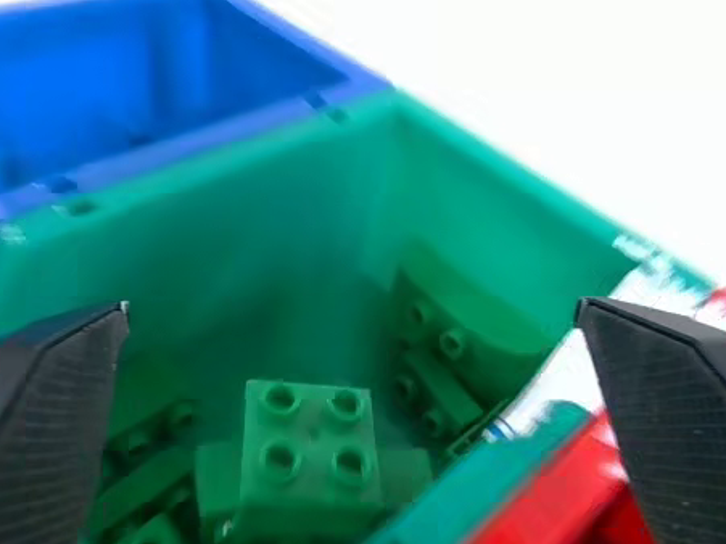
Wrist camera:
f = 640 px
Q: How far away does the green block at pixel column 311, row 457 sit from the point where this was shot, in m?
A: About 0.154m.
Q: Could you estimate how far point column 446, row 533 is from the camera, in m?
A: About 0.116m.
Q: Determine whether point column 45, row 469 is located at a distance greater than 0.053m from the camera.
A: Yes.
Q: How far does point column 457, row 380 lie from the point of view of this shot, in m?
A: About 0.206m.
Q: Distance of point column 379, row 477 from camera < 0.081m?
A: No.
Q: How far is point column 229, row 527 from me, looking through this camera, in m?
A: About 0.151m.
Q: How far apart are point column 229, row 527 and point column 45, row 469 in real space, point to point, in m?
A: About 0.091m.
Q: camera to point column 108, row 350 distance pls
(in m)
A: About 0.090m.
